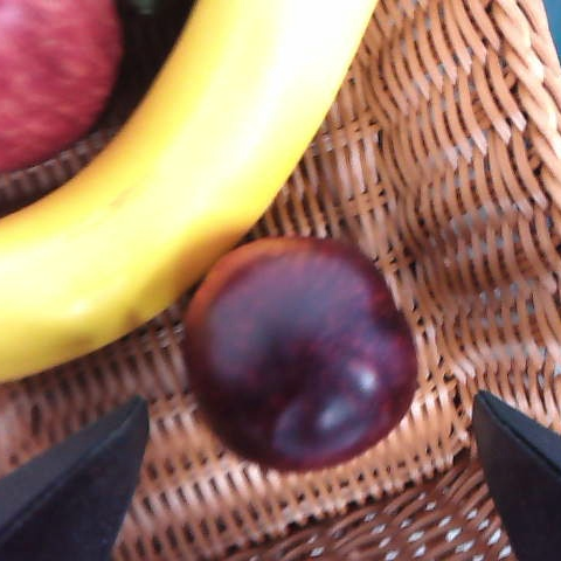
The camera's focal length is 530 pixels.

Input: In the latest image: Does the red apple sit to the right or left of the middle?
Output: left
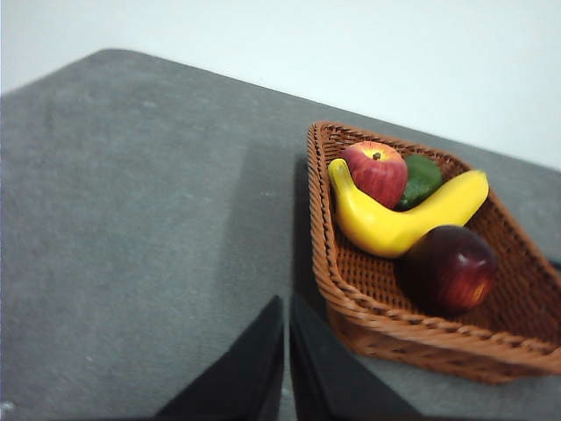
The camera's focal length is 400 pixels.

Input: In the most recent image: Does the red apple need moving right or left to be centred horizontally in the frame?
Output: left
